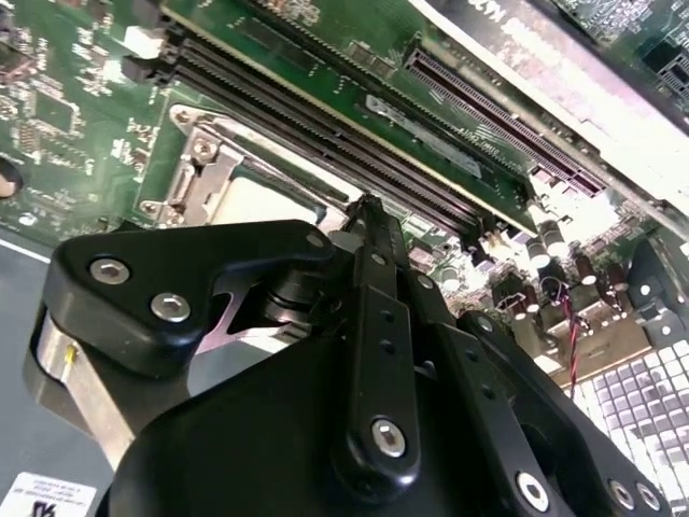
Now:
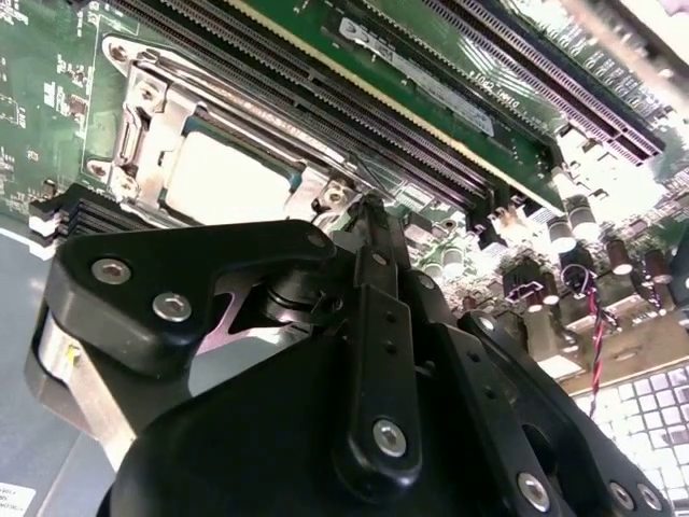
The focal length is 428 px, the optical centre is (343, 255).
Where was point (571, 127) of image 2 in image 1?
[539, 168]
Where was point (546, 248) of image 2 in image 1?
[526, 264]
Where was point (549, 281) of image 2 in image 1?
[530, 293]
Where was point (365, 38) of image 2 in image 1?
[384, 109]
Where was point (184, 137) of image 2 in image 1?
[230, 181]
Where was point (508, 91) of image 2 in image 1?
[490, 142]
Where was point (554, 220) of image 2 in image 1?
[531, 241]
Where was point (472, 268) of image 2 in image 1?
[465, 284]
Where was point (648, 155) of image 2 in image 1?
[598, 189]
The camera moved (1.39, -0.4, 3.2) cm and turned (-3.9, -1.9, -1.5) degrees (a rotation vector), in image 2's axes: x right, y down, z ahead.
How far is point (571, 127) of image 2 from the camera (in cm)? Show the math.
In image 1: (539, 168)
Lens distortion: small
Without the rotation = (539, 168) rotated by (3.9, 1.9, 1.5) degrees = (562, 141)
Disparity in y = 141 − 127 = 14 px
Pixels from centre = 141 − 255 = -114 px
Depth = (focal length × move down − pixels from centre × move ahead) ÷ disparity = (428 × (-0.4) − (-114) × 3.2) ÷ 14 = (-171.2 − (-364.8)) ÷ 14 = 193.6 ÷ 14 = 13.8 cm
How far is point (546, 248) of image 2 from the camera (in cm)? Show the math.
In image 1: (526, 264)
Lens distortion: small
Without the rotation = (526, 264) rotated by (3.9, 1.9, 1.5) degrees = (543, 240)
Disparity in y = 240 − 248 = -8 px, too small to triangulate
Depth ≈ 17.0 cm
